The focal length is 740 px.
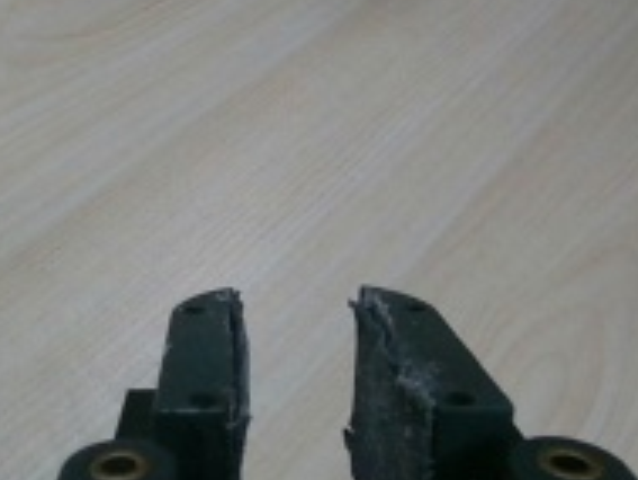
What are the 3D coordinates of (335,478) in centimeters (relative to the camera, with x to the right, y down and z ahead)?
(0.4, 5.8, 17.6)

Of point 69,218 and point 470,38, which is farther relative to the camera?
point 470,38

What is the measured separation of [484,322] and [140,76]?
135 mm

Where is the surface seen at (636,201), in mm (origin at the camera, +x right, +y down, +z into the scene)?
(107, -13, 265)

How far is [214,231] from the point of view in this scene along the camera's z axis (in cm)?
21.1

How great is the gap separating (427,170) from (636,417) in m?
0.10

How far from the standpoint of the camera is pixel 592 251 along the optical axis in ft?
0.81

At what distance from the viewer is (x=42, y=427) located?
164 mm

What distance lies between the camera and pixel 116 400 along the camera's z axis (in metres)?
0.17

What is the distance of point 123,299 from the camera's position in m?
0.19

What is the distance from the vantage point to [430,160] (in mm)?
252

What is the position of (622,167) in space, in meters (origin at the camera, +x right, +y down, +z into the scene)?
(0.106, -0.025, 0.275)

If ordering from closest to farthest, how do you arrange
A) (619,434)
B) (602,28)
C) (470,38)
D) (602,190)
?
(619,434), (602,190), (470,38), (602,28)

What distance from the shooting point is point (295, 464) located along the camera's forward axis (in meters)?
0.17

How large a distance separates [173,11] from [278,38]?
0.04 m

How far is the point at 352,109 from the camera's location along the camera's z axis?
0.846 ft

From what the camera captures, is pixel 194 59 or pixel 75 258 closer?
pixel 75 258

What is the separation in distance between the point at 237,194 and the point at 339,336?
0.179 feet

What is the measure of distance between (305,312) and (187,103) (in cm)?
8.4

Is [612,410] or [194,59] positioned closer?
[612,410]

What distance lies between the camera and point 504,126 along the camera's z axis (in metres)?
0.27

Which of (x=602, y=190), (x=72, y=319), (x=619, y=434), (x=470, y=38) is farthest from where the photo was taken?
(x=470, y=38)

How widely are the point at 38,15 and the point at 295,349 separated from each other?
149mm
